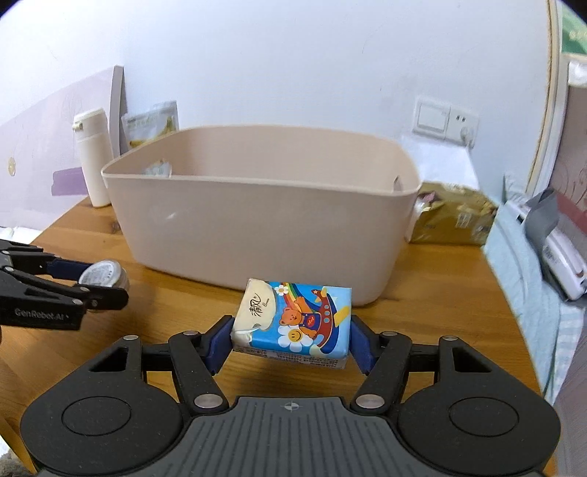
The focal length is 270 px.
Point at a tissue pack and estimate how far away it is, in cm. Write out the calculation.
Location: (288, 321)
Opposite edges: (235, 317), (349, 328)
Span in pixels = sqrt((349 - 235)^2 + (328 - 317)^2) = 115 px
Actual span ≈ 5.3 cm
Distance = focal length * actual span / span in pixels = 270 * 5.3 / 115 = 12.4 cm
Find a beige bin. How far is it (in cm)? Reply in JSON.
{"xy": [266, 202], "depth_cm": 17.1}
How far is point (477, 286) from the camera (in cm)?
26.3
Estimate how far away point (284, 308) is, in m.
0.129
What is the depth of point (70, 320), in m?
0.122
